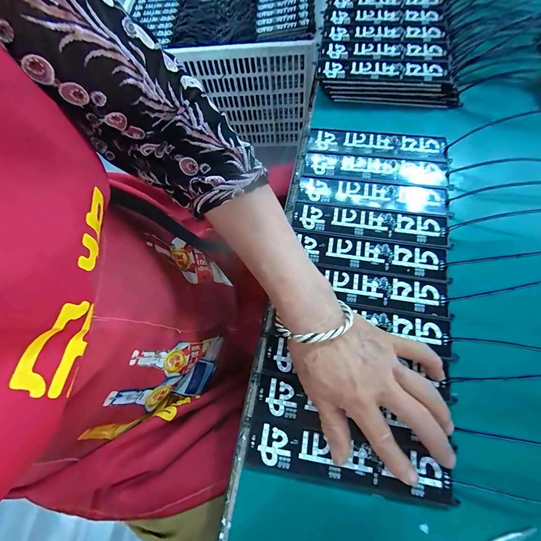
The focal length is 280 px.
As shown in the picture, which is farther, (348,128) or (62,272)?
(348,128)

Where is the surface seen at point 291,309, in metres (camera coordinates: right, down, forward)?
(0.018, 0.033, 0.239)

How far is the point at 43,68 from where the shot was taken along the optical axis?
0.178 m

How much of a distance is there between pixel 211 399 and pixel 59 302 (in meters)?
0.201

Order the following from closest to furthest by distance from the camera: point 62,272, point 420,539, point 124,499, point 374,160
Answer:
point 62,272
point 420,539
point 124,499
point 374,160

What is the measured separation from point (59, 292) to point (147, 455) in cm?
19.8

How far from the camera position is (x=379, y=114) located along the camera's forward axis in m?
0.393

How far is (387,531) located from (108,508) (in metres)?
0.263

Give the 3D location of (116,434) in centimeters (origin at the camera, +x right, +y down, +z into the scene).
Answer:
(-14.9, 16.0, 26.9)

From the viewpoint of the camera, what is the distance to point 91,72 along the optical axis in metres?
0.190

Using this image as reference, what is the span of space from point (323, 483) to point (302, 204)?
11.02 inches

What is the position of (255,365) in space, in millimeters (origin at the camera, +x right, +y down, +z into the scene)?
(-15, 95, 276)

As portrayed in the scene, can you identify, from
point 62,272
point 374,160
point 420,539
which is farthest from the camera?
point 374,160

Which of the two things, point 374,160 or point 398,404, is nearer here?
point 398,404

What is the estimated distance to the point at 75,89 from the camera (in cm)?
19.2

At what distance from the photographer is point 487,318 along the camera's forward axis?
282mm

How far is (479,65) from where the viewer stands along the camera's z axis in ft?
1.256

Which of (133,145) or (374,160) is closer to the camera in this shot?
(133,145)

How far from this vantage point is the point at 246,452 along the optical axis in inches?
9.82

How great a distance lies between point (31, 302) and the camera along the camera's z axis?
15.8 cm

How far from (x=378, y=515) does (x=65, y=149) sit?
14.41 inches

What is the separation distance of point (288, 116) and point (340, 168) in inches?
37.49

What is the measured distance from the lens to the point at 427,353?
0.810 feet
